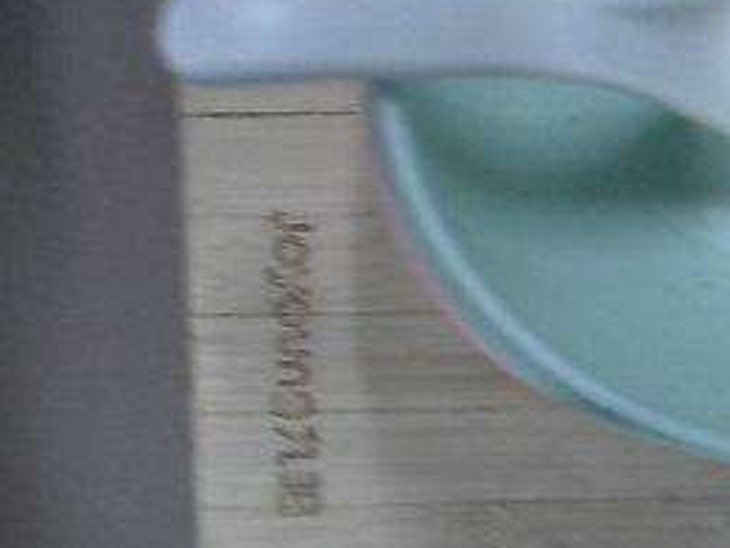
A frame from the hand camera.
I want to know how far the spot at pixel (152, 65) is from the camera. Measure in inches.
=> 12.0
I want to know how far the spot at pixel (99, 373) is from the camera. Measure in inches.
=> 12.0
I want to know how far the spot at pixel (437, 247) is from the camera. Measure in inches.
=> 7.9
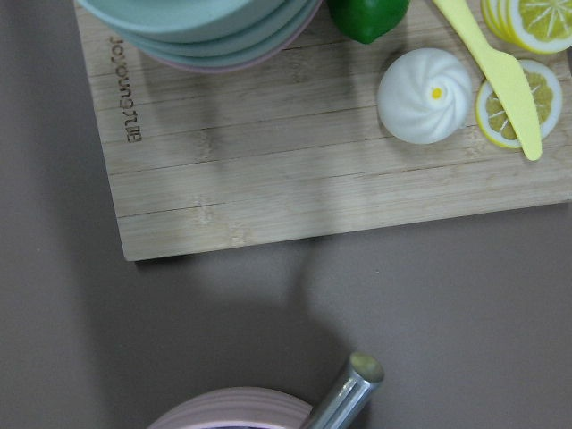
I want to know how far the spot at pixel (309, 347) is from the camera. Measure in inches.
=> 12.9
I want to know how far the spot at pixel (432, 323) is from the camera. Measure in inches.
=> 12.8
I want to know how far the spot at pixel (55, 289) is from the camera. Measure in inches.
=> 12.6
